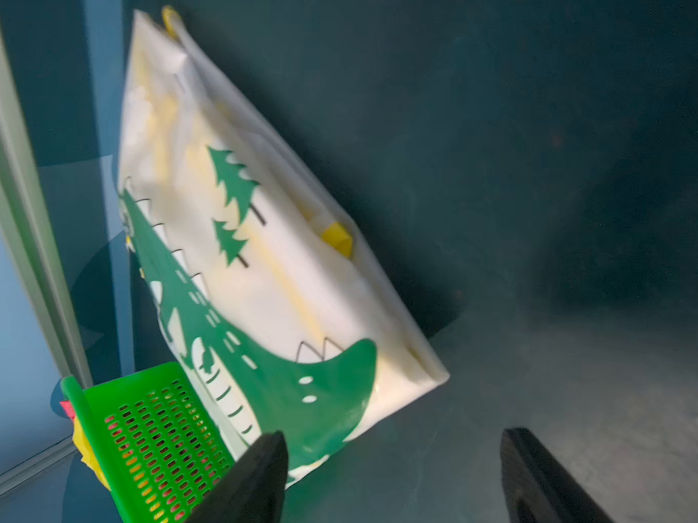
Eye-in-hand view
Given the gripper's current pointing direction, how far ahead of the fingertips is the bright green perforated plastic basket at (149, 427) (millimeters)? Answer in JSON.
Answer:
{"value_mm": 169}
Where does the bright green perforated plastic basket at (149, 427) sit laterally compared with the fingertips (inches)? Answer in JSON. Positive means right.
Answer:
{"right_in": -9.0}
